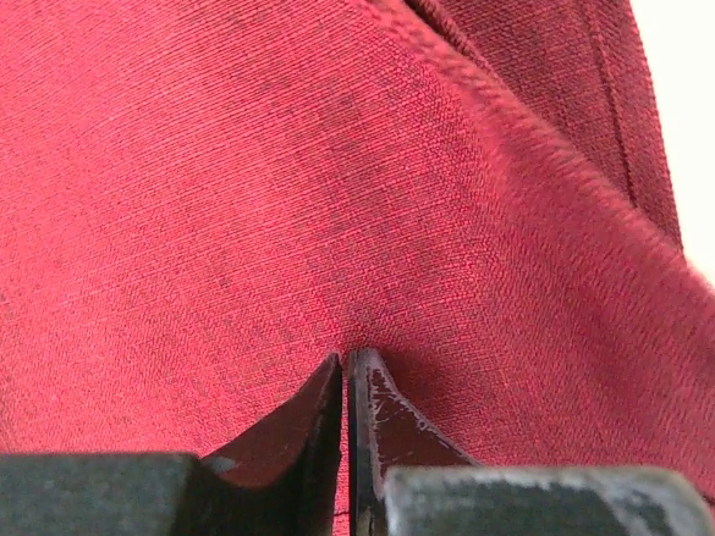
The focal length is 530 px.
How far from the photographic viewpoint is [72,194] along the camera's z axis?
15.5 cm

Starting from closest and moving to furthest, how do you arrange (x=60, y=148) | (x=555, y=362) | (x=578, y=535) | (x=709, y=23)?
(x=578, y=535) < (x=709, y=23) < (x=555, y=362) < (x=60, y=148)

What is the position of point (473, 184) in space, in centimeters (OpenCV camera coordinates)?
(2.9, -2.0, 12.9)

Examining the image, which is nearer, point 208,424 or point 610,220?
point 610,220

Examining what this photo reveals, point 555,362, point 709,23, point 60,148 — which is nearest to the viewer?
point 709,23

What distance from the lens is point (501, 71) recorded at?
12.1 cm

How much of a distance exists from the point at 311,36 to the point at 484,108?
4.7cm

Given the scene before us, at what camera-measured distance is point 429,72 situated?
126 millimetres

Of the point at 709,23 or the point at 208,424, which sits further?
the point at 208,424

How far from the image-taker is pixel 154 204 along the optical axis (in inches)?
5.89

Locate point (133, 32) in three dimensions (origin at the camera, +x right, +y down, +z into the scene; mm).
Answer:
(-59, -62, 141)

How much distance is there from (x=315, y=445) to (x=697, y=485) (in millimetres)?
106

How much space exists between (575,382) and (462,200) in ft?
0.181

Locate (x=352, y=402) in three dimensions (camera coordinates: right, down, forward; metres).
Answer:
(-0.001, 0.031, 0.123)

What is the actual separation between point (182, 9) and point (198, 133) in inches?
1.22

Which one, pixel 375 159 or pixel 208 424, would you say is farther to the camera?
pixel 208 424

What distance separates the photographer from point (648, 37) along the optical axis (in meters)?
0.112

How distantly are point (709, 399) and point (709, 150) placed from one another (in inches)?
2.29

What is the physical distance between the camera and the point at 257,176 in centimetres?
14.1

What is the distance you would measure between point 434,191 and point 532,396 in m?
0.060

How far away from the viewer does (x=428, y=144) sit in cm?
12.9

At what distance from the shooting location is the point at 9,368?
171 millimetres

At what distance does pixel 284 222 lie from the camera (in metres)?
0.142
